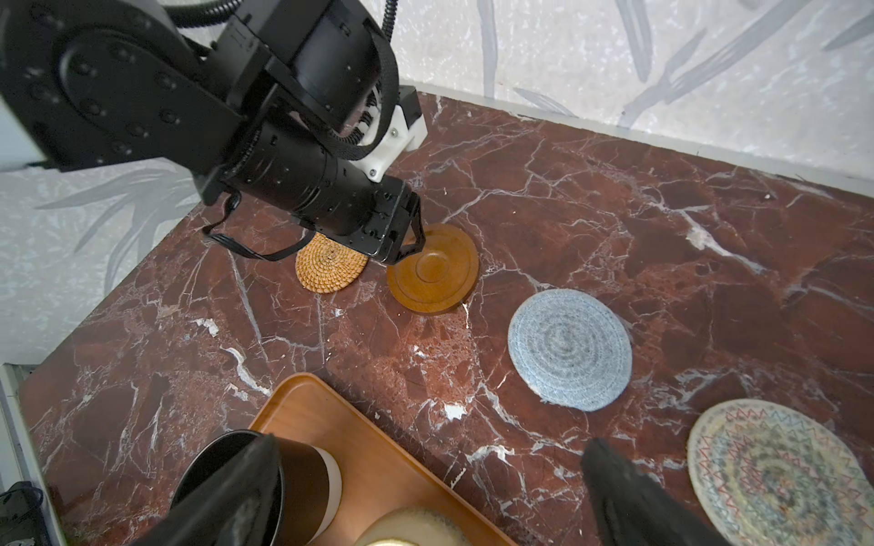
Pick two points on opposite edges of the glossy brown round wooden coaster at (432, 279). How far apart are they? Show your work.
Physical size ≈ 10.6 cm
Opposite edges: (404, 305), (469, 236)
Size in pixels = √((469 - 404)² + (305 - 236)²) = 95 px
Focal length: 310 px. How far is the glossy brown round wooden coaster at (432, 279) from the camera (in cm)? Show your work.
Depth = focal length × physical size / size in pixels = 310 × 10.6 / 95 = 34.6 cm
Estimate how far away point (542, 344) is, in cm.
29.5
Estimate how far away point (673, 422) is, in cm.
25.1
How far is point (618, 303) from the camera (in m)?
0.30
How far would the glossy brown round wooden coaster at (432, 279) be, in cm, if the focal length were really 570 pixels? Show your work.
Depth = focal length × physical size / size in pixels = 570 × 10.6 / 95 = 63.6 cm
